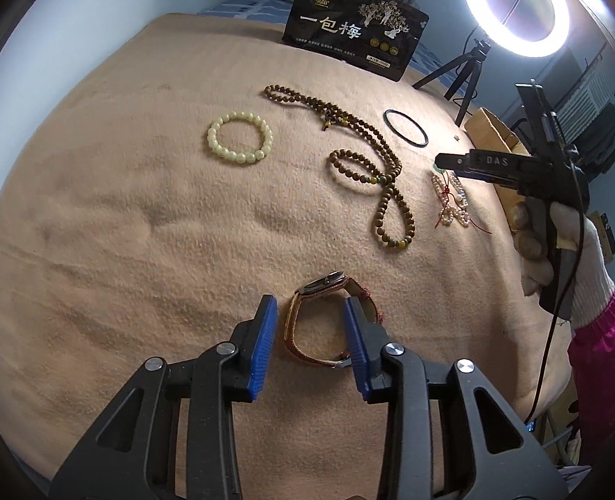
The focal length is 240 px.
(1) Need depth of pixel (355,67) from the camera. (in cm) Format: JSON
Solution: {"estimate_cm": 33.3}
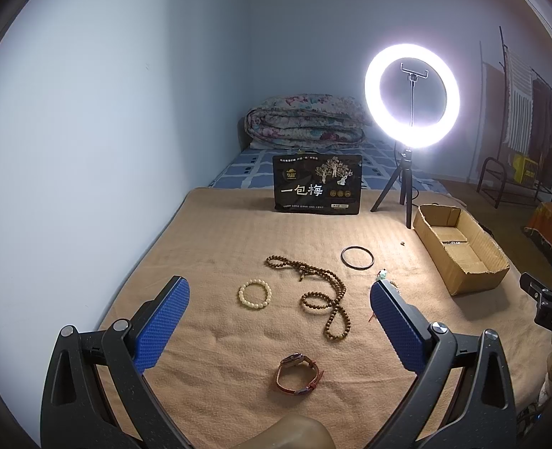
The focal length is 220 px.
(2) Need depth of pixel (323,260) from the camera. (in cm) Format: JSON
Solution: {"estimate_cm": 43.8}
